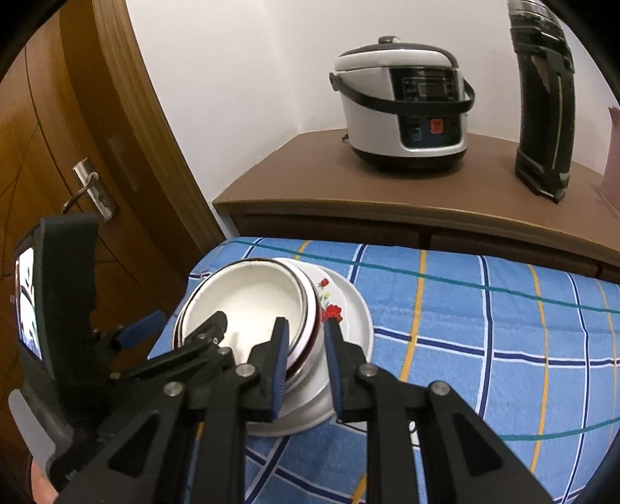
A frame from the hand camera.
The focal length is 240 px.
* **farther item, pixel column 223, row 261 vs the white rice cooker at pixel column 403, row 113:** pixel column 223, row 261
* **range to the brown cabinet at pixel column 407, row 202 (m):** 0.27
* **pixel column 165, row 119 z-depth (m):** 0.28
